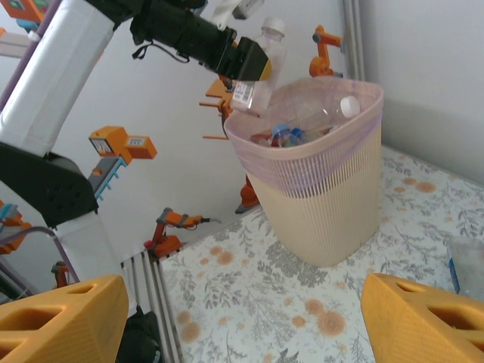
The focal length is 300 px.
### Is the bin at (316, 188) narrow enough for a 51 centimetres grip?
Yes.

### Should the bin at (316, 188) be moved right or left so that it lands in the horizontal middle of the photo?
Left.

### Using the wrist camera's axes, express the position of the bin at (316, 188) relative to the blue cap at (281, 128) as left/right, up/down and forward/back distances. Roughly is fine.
4 centimetres to the right; 11 centimetres down; 7 centimetres back.

